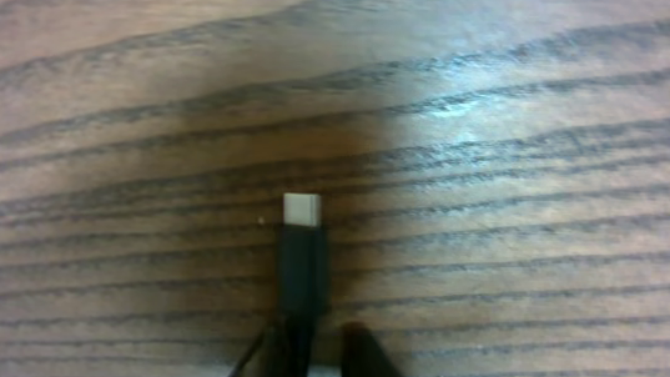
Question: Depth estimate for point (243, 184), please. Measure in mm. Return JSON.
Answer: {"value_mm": 95}

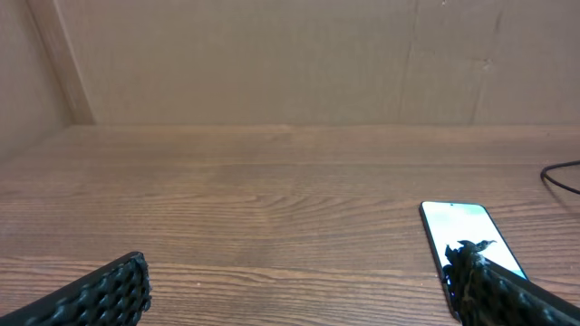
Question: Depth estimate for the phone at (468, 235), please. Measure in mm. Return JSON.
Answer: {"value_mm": 318}

